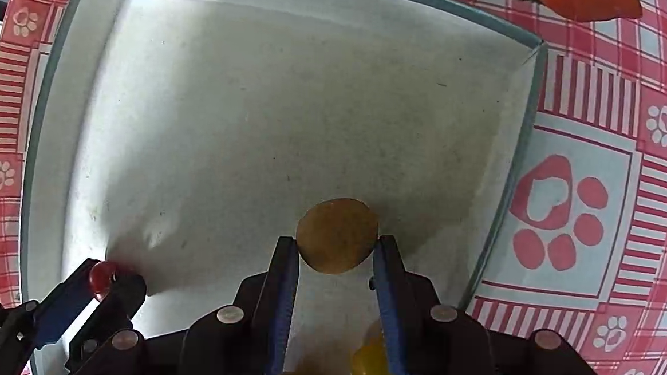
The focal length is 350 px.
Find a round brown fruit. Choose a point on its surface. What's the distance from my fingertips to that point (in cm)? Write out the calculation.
Where the fingertips would meet: pixel (336, 256), depth ≈ 12.9 cm
Round brown fruit: pixel (337, 232), depth ≈ 11.0 cm
Forward = object depth − fingertip depth = 11.0 − 12.9 = -1.9 cm
Right of the fingertips ≈ 0.0 cm
Down from the fingertips ≈ -1.3 cm
Distance = √(forward² + right² + down²) = √((-1.9)² + 0.0² + (-1.3)²) = 2.3 cm
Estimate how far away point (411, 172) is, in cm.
12.6
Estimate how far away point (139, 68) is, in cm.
15.5
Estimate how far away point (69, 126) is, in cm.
15.7
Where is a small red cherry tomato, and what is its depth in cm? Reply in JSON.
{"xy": [102, 273], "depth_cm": 13.6}
